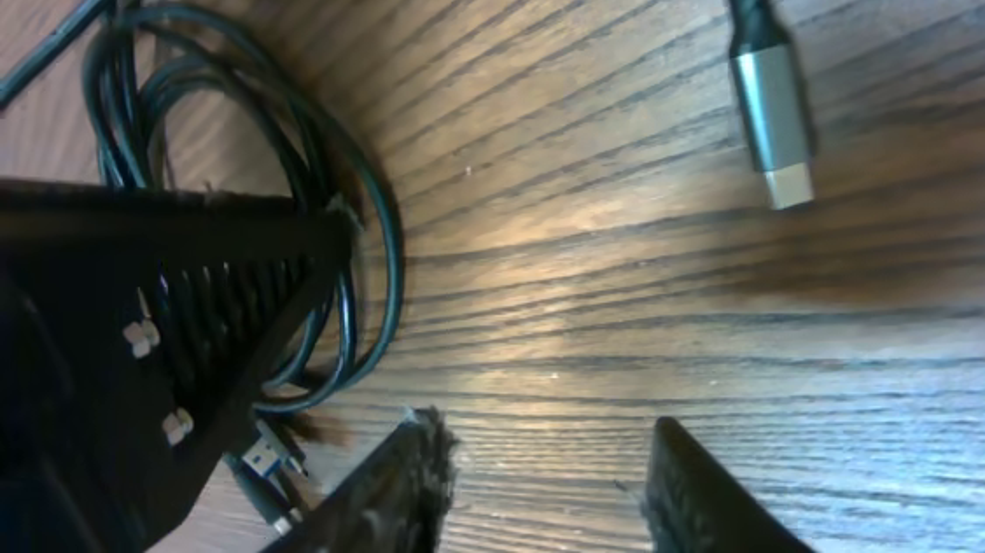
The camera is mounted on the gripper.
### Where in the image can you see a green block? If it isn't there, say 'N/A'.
N/A

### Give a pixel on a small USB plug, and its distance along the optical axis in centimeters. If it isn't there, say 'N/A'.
[265, 450], 20.8 cm

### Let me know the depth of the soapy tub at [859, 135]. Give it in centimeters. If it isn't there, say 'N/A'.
N/A

